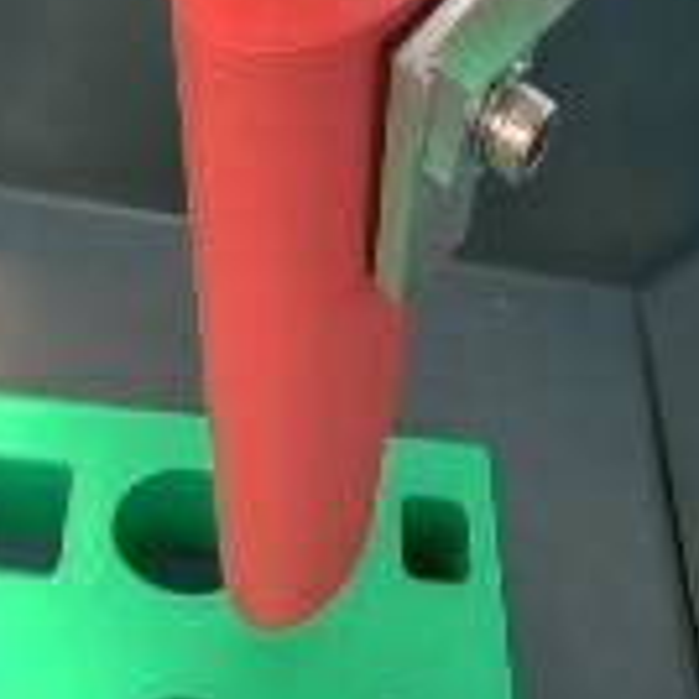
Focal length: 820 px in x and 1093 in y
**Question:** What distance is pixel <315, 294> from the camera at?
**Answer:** Estimated at 133 mm.

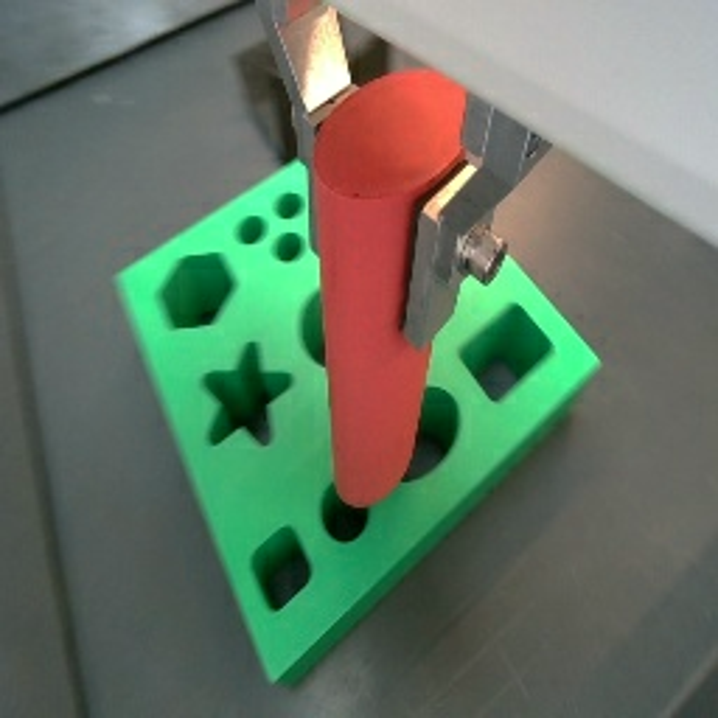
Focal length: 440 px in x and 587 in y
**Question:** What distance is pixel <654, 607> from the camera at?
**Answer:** Estimated at 253 mm.

